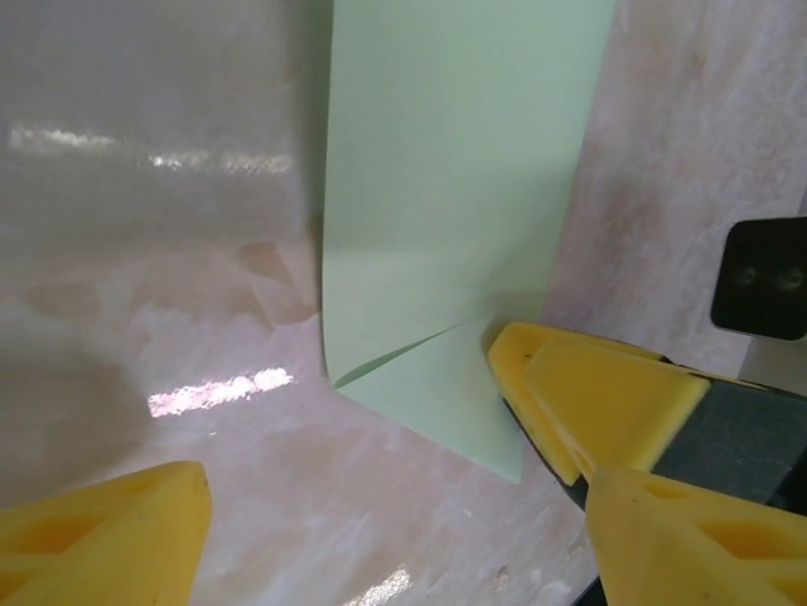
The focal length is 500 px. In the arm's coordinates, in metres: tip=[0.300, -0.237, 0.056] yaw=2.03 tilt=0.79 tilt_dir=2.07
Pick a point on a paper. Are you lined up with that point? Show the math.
Paper: pixel (460, 97)
Going straight down, the gripper lands at: (279, 398)
Gap right in the image ≈ 0.061 m
Gap up in the image ≈ 0.067 m
Image right, in the arm's axes = (cos(yaw), sin(yaw)) = (cos(2.03), sin(2.03)) = (-0.443, 0.896)
Image up, in the arm's axes = (-sin(yaw), cos(yaw)) = (-0.896, -0.443)
Move = gap right · image right + gap up · image up = 0.061 · (-0.443, 0.896) + 0.067 · (-0.896, -0.443) = (-0.087, 0.025) m
Target = tip + move = (0.300, -0.237) + (-0.087, 0.025) = (0.213, -0.212) m
Distance to move = √((-0.087)² + 0.025²) = 0.091 m
Lined up (within 0.02 m)? 0.091 ≥ 0.02, so no
